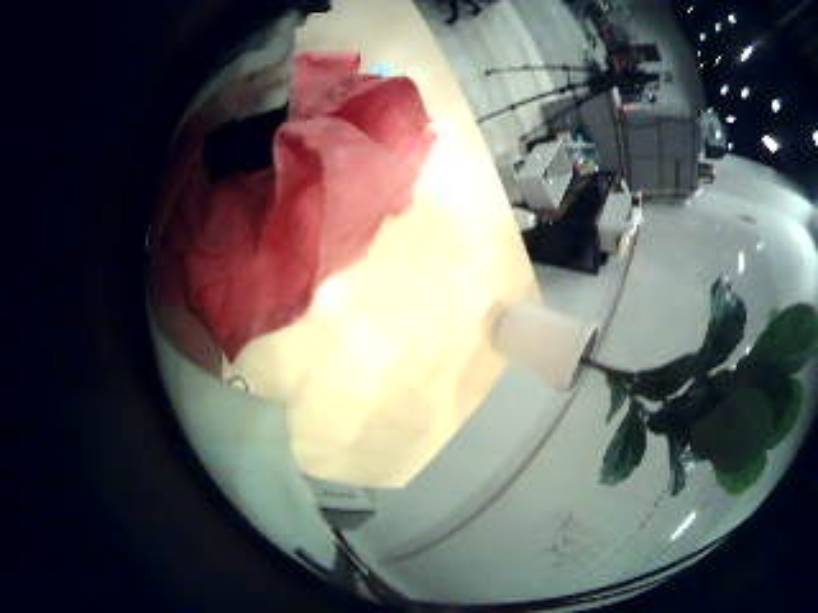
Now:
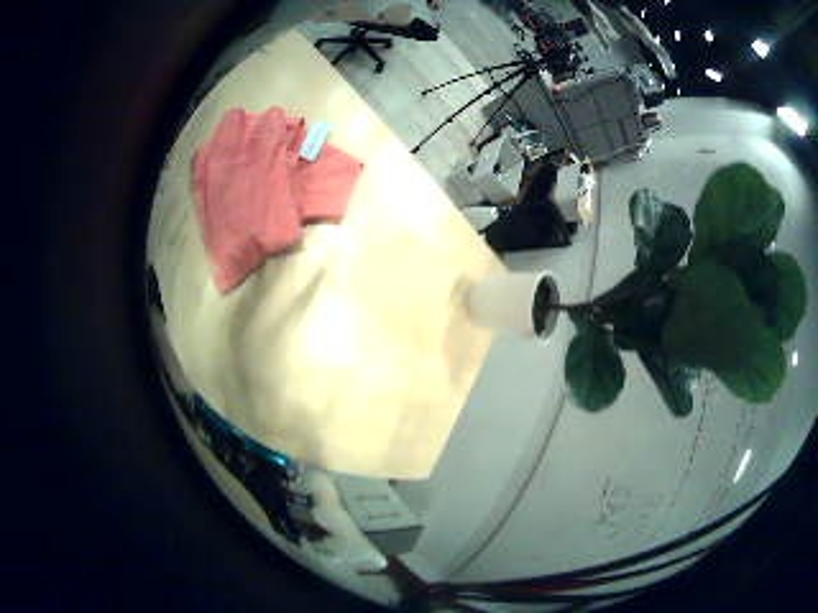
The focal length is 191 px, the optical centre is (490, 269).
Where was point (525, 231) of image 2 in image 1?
[556, 247]
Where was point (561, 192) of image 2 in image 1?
[605, 220]
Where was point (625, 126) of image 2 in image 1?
[679, 168]
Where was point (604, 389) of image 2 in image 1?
[627, 467]
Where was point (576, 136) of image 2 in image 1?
[630, 163]
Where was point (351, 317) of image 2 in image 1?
[362, 334]
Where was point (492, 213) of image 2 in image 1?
[529, 219]
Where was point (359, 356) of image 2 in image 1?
[363, 377]
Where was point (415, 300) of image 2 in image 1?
[443, 321]
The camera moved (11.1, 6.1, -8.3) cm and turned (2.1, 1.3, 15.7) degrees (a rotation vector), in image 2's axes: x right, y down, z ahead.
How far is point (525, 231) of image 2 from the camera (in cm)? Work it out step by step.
Same point in image 1: (556, 247)
Lens distortion: small
Corrected for the turn = (556, 247) rotated by (-2.1, -1.3, -15.7) degrees = (544, 238)
Parallax in x = 544 - 525 = 19 px
Pixels from centre = 544 - 490 = 54 px
Depth = (focal length × move right - pixels from centre × move ahead) / parallax = (191 × 11.1 - 54 × (-8.3)) / 19 = (2120.1 - (-448.2)) / 19 = 2568.3 / 19 = 135.2 cm
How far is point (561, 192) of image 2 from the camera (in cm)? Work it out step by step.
Same point in image 1: (605, 220)
Lens distortion: too large to triangulate
Depth ≈ 105.3 cm
